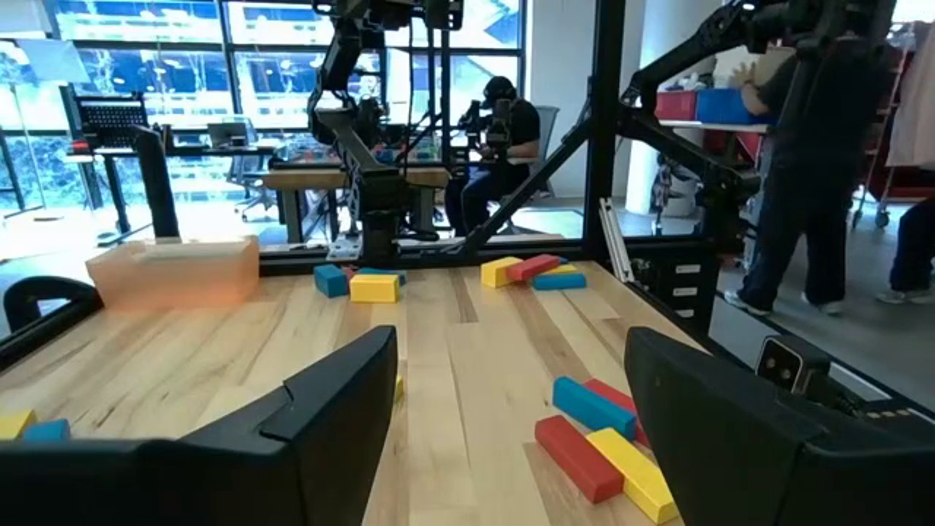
1. Is the blue block seen at (589,408) less than 20 cm from the gripper's fingertips? Answer yes or no.
no
2. how much to nudge the hand left or right for the red block seen at (579,459)
I need it in cm.
6.3 cm to the right
3. gripper cam: up or down to line up with the red block seen at (579,459)?
down
4. What is the forward (approach-axis) distance from the jaw tips to the red block seen at (579,459)? I need it in cm.
about 16.4 cm
